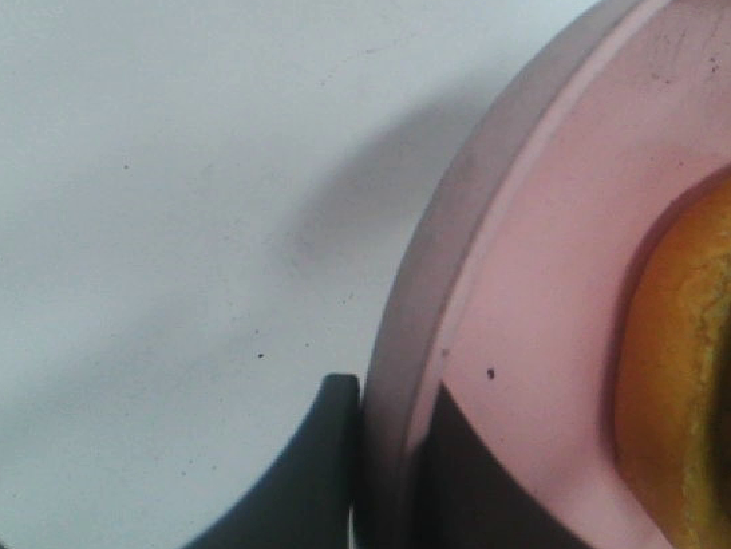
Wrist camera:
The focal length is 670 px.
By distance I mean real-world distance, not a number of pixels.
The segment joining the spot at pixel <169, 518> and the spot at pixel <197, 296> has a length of 79 millimetres.
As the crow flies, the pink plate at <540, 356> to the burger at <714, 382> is 38 millimetres.
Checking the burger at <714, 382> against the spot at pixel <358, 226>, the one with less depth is the burger at <714, 382>.
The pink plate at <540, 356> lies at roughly 147 millimetres from the camera.
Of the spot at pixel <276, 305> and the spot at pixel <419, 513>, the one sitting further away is the spot at pixel <276, 305>.
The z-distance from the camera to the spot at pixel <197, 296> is 230 millimetres.
